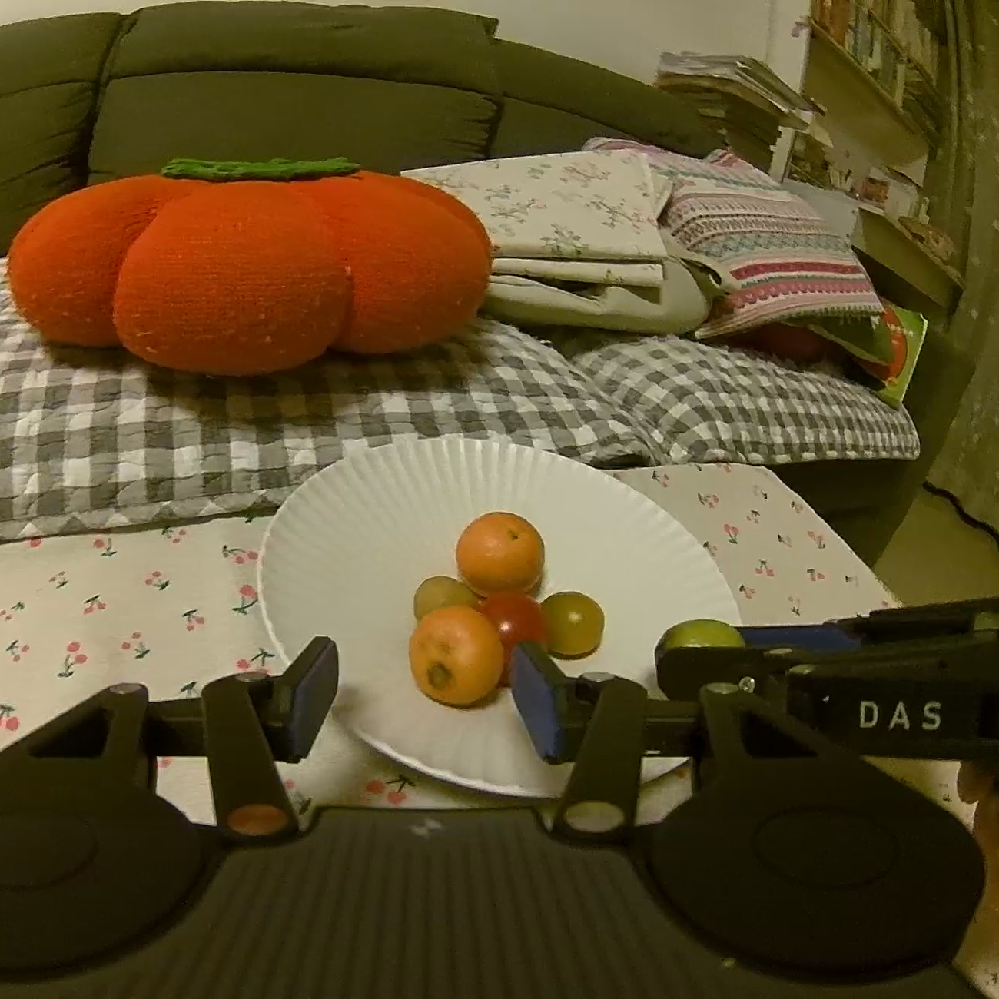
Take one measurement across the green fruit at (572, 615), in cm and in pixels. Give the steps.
Real size ≈ 2.8 cm
Opposite edges: (569, 592), (578, 656)
Apparent size = √((578 - 569)² + (656 - 592)²) = 65 px
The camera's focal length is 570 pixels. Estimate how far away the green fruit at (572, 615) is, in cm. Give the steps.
Depth = focal length · real size / apparent size = 570 · 2.8 / 65 = 24.6 cm
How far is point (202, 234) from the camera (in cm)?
25.2
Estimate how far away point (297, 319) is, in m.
0.28
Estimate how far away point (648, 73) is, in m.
0.93
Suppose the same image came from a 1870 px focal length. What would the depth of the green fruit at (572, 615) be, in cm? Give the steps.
Depth = focal length · real size / apparent size = 1870 · 2.8 / 65 = 80.6 cm
